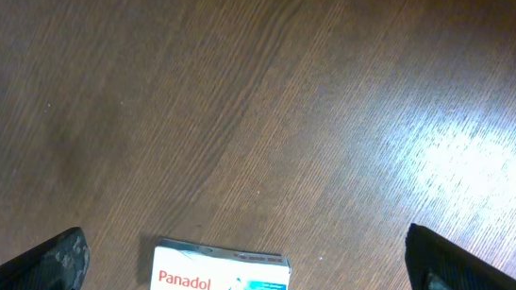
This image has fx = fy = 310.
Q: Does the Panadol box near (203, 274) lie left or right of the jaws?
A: left
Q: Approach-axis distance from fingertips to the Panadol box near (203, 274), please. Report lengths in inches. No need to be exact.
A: 5
